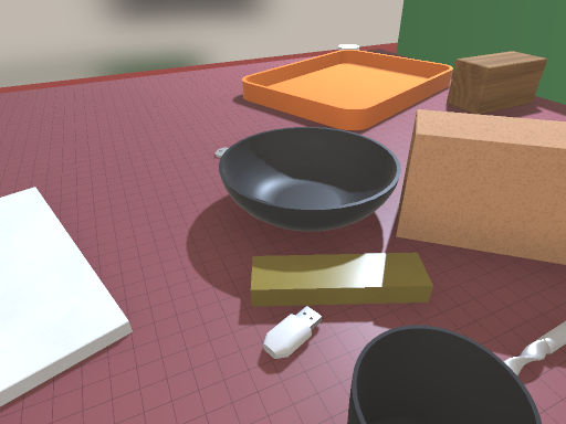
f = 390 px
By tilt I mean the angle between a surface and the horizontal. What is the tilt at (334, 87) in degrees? 0 deg
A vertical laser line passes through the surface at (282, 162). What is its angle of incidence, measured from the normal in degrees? 43 deg
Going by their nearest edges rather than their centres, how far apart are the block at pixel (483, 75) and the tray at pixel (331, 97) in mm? 32 millimeters
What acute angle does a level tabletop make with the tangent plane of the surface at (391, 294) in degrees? 90 deg
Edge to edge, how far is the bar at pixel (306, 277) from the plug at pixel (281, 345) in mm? 7 millimeters
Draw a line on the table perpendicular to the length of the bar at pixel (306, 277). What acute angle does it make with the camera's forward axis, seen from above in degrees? 1 deg
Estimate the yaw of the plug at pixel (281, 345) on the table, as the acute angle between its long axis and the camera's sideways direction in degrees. 45 deg
